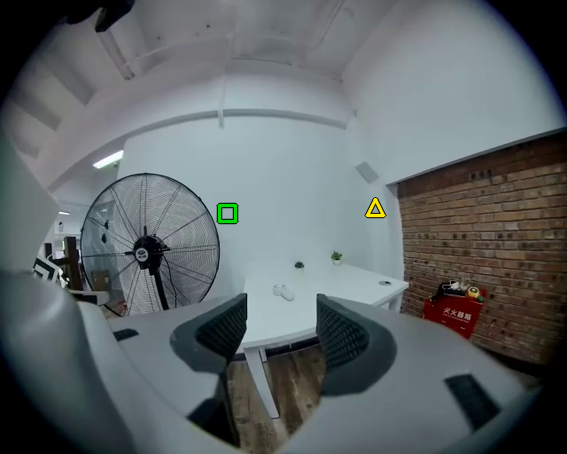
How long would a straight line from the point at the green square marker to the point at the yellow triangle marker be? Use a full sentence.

A string stretched from the point at the green square marker to the point at the yellow triangle marker would measure 1280 mm.

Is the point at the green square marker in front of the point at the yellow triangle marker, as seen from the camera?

Yep

